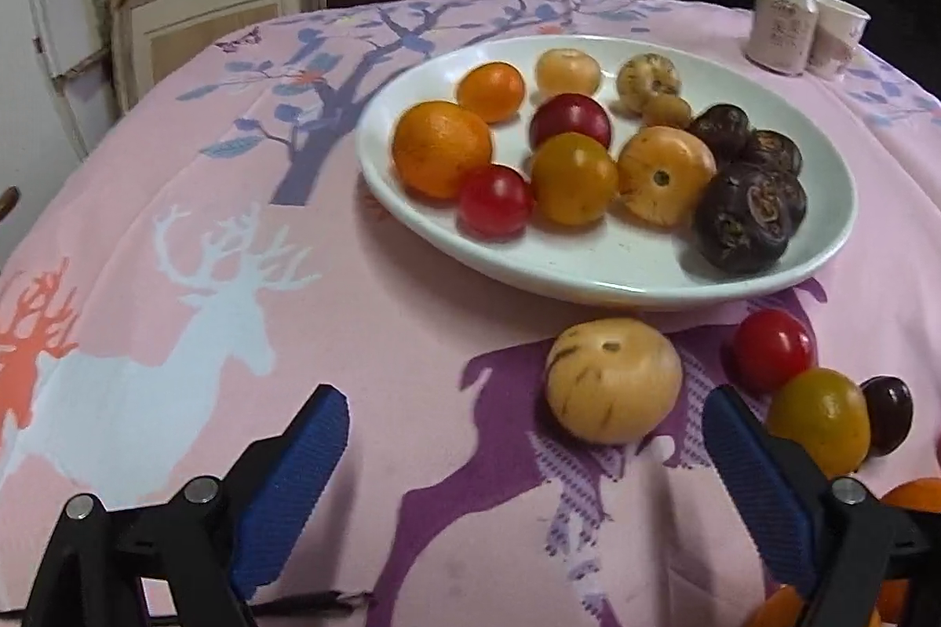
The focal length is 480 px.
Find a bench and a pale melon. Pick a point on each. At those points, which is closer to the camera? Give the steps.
Bench: pixel (161, 187), depth ≈ 23.5 cm
Pale melon: pixel (611, 380), depth ≈ 13.2 cm
Depths: 13.2 < 23.5
Closer to the camera: pale melon
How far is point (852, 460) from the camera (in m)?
0.115
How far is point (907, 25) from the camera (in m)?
0.956
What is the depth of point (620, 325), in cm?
14.4
